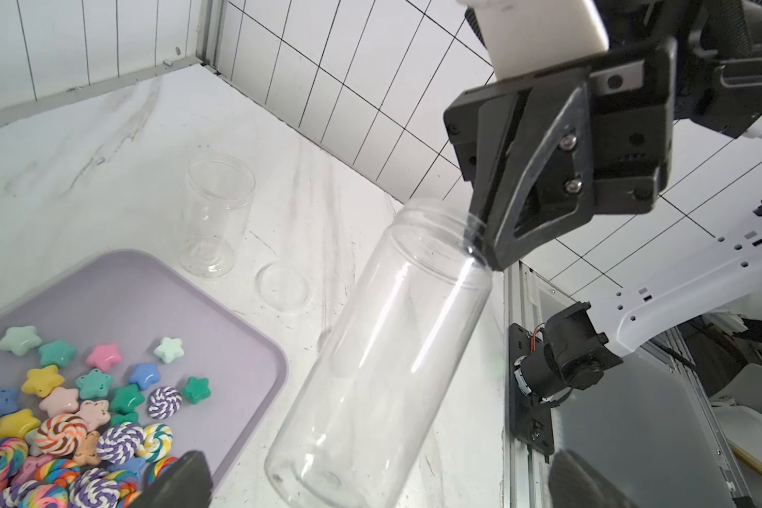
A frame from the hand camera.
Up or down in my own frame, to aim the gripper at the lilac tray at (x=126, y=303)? Down.
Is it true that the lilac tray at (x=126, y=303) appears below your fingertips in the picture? No.
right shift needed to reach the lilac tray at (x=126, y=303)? No.
